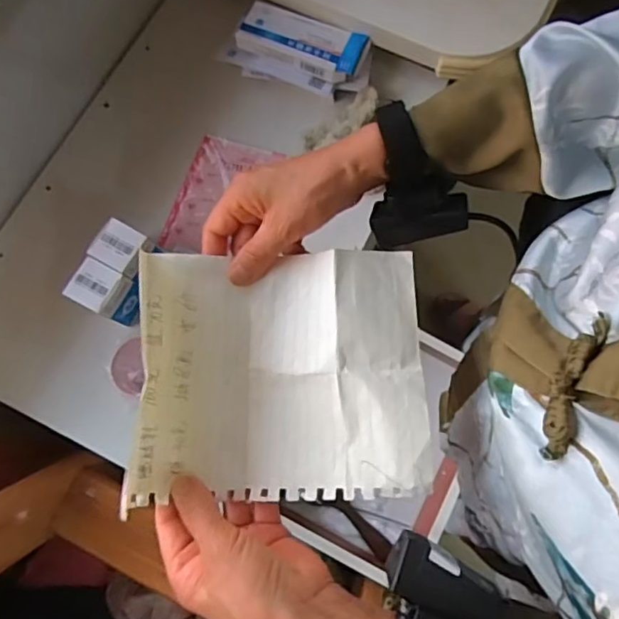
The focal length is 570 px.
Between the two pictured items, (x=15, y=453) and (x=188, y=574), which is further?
(x=15, y=453)

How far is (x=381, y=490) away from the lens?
15.09 inches

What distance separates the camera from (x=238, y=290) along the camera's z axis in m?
0.428

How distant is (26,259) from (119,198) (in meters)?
0.127

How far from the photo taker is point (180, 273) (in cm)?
42.1

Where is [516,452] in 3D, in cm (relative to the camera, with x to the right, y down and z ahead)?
(10.8, 7.4, 29.2)

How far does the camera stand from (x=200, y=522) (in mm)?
368

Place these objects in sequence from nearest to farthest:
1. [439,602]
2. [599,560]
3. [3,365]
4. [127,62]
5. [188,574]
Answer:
[599,560] → [439,602] → [188,574] → [3,365] → [127,62]

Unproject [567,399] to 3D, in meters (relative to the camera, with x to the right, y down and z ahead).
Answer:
(0.133, 0.046, 0.284)

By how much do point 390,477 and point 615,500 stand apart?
0.161 meters

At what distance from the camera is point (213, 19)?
785 millimetres

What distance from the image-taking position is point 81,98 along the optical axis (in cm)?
71.3

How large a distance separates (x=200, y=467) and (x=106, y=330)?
13.64 inches

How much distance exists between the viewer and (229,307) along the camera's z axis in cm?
42.6

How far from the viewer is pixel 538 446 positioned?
0.940 ft

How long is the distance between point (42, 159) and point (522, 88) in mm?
587

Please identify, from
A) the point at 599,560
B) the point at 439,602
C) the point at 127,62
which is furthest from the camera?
the point at 127,62

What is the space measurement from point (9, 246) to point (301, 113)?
381 millimetres

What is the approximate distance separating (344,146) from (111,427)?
43.5 centimetres

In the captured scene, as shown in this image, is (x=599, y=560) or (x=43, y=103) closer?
(x=599, y=560)

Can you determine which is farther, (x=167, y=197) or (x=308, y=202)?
(x=167, y=197)

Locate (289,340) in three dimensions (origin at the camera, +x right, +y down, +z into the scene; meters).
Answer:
(-0.013, 0.021, 0.410)

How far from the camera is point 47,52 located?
671mm
